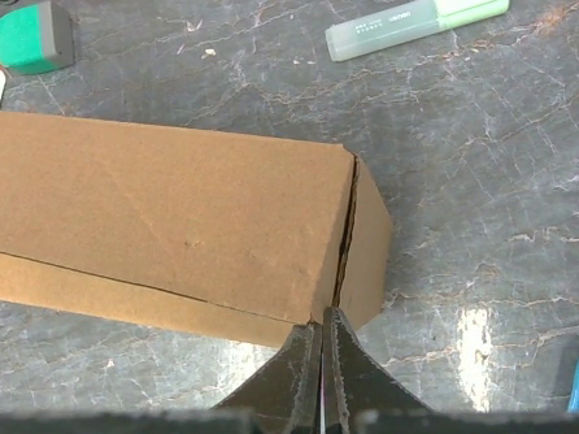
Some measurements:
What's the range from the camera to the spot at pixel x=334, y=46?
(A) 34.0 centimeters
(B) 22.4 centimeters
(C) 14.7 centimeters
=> A
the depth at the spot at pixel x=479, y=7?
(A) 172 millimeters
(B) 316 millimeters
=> B
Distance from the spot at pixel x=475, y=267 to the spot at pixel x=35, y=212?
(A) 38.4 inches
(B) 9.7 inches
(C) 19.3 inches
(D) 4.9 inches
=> B
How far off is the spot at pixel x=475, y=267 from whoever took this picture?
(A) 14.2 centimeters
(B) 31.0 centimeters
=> B
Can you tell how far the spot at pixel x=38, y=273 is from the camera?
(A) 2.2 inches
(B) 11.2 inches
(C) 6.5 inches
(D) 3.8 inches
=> C
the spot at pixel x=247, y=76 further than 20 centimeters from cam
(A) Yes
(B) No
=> A
